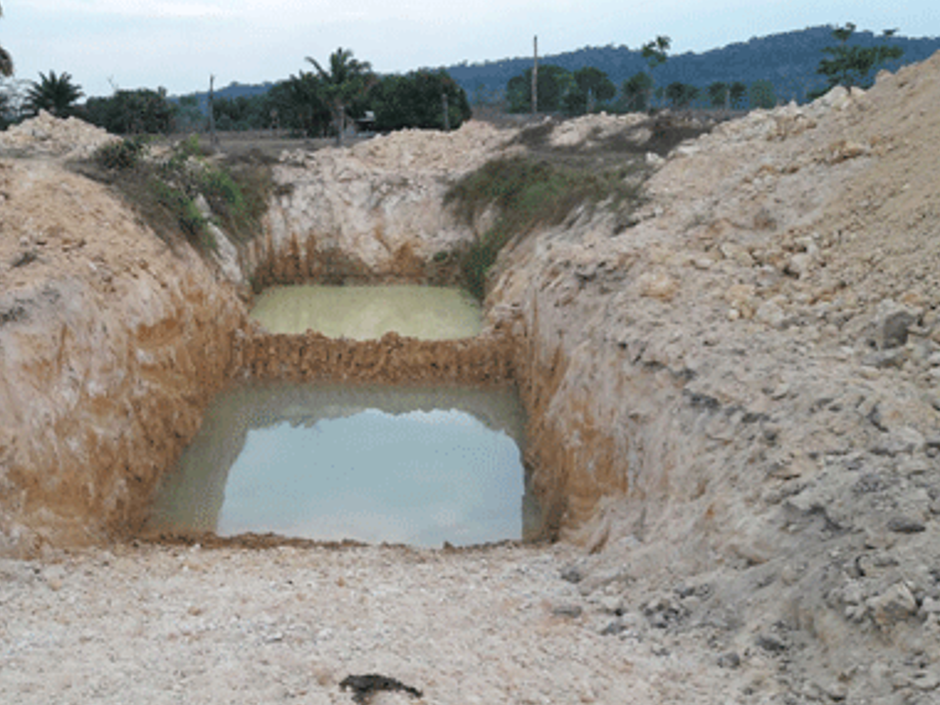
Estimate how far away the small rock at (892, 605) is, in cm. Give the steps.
Edges: (870, 616), (914, 594)
Actual span ≈ 24.0 cm
Span in the image = √((914 − 870)² + (616 − 594)²) = 49 px
Focal length ≈ 860 px
Distance from the camera = focal length × actual span / span in the image = 860 × 24.0 / 49 = 421.2 cm
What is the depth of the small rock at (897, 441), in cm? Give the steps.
Edges: (870, 446), (924, 437)
Actual span ≈ 35.4 cm
Span in the image = √((924 − 870)² + (446 − 437)²) = 55 px
Distance from the camera = focal length × actual span / span in the image = 860 × 35.4 / 55 = 553.5 cm
